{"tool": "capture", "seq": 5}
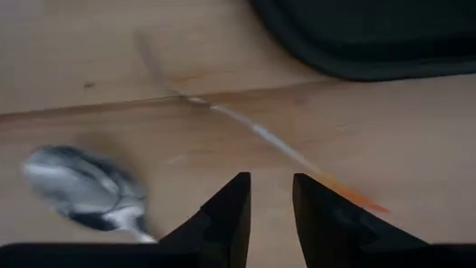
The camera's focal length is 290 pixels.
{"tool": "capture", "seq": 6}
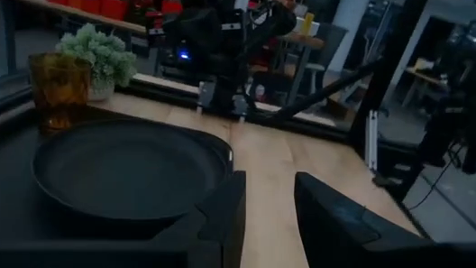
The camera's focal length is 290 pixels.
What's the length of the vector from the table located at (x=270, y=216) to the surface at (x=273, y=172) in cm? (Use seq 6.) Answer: Around 13.3 centimetres
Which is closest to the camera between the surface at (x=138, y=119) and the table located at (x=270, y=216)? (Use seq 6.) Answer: The table located at (x=270, y=216)
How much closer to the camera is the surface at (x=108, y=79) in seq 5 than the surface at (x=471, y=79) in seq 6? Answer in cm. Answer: 45.8 centimetres
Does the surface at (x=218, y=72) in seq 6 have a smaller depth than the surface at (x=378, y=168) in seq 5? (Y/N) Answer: N
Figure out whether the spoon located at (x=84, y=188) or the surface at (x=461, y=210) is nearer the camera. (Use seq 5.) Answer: The spoon located at (x=84, y=188)
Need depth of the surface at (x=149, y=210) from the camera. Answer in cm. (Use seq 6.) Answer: Around 36.3 centimetres
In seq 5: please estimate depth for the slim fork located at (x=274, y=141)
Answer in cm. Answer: Around 16.9 centimetres
